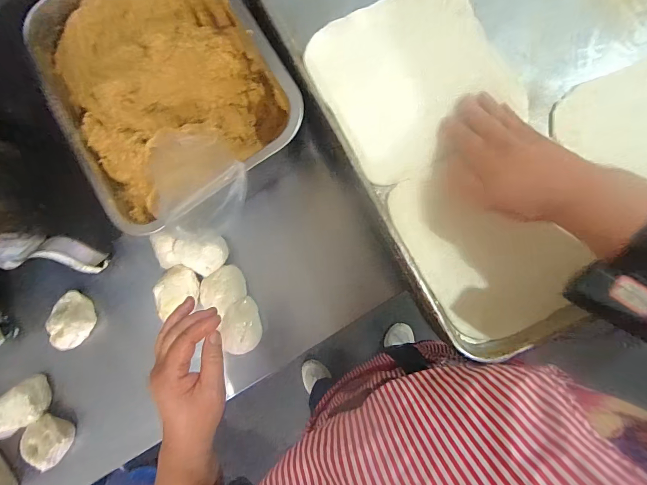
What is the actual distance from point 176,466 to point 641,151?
0.542m

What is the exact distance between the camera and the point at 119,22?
1.538 ft

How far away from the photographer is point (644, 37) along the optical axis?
1.312 feet

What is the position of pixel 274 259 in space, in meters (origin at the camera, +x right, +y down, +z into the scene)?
(-0.079, 0.029, 0.549)

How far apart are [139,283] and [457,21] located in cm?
61.3

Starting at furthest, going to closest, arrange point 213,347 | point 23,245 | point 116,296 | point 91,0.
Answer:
point 116,296, point 91,0, point 23,245, point 213,347

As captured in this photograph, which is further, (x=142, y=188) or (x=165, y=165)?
(x=142, y=188)

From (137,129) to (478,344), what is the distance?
0.459m

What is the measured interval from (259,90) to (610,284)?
16.62 inches

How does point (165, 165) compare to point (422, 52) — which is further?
point (422, 52)

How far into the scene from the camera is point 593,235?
29.7 cm

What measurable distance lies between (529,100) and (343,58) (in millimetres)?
204

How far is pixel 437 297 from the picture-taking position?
15.30 inches

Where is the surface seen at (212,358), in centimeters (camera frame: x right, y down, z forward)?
(-10.8, 11.2, 32.9)

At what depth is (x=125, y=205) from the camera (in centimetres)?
42.0

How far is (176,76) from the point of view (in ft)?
1.469

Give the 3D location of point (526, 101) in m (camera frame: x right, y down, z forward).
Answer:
(0.212, -0.147, 0.407)

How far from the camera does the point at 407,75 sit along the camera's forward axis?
0.429m

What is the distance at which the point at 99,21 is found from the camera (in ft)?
1.532

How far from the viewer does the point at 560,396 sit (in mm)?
230

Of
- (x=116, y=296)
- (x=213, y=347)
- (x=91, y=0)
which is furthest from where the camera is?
(x=116, y=296)

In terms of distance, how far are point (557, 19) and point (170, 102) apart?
0.445m

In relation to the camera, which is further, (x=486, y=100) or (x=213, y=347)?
(x=486, y=100)
